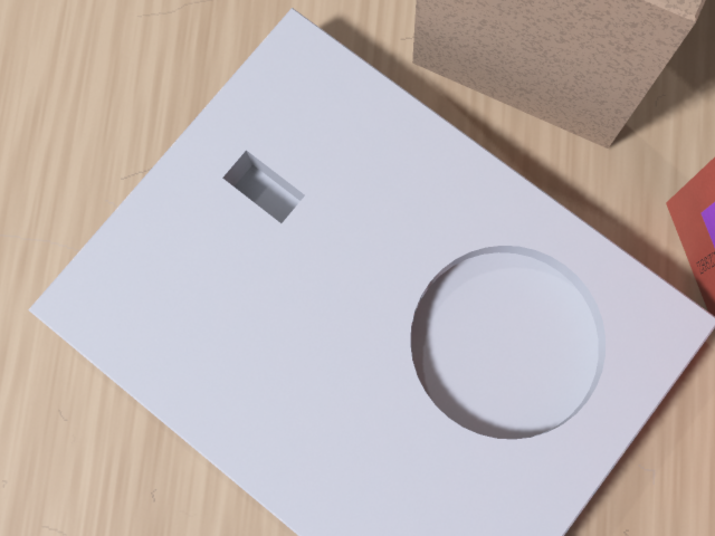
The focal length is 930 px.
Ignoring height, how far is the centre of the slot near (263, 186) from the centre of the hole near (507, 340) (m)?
0.08 meters

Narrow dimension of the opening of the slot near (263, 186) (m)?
0.01 meters

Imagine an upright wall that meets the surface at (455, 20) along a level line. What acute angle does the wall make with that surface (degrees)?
0 degrees

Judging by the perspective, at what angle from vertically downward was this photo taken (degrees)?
12 degrees

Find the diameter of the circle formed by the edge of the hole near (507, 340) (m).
0.05 meters

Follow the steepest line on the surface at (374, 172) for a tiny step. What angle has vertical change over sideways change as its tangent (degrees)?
0 degrees

